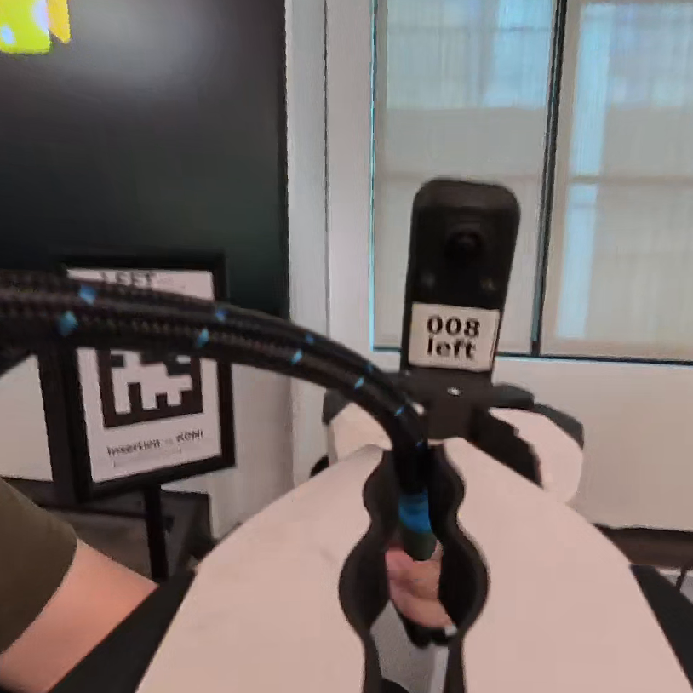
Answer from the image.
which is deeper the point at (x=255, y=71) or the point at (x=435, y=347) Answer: the point at (x=255, y=71)
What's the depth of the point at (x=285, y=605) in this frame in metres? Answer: approx. 0.085 m
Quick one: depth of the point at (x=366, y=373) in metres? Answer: approx. 0.107 m
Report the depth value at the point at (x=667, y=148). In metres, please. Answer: approx. 2.772 m
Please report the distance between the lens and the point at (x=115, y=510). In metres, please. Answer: approx. 1.861 m
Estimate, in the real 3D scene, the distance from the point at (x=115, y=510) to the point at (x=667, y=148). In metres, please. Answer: approx. 2.402 m
